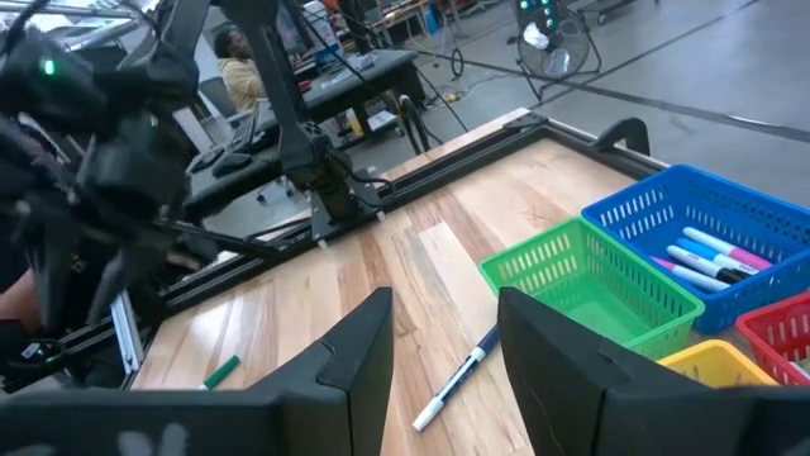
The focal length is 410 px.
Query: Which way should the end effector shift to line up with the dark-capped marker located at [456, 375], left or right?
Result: Right
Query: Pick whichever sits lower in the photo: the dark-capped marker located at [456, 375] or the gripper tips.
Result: The dark-capped marker located at [456, 375]
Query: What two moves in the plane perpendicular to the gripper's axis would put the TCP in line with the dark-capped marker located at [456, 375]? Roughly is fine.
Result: 0.03 meters right, then 0.19 meters down
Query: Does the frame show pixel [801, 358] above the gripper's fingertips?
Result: No
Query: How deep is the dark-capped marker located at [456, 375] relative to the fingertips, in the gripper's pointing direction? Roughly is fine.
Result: 0.20 meters
